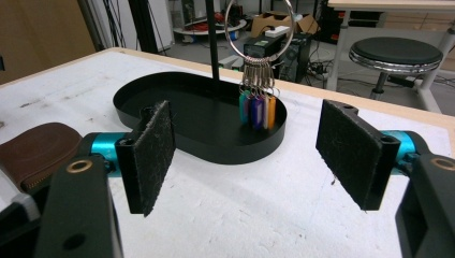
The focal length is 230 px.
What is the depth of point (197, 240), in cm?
21.5
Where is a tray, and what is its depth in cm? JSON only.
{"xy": [214, 137], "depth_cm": 33.5}
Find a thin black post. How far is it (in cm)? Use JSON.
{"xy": [143, 24], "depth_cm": 135.2}
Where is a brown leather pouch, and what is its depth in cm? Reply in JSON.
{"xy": [33, 154], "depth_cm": 28.3}
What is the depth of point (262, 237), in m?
0.215
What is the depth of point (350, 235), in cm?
21.2
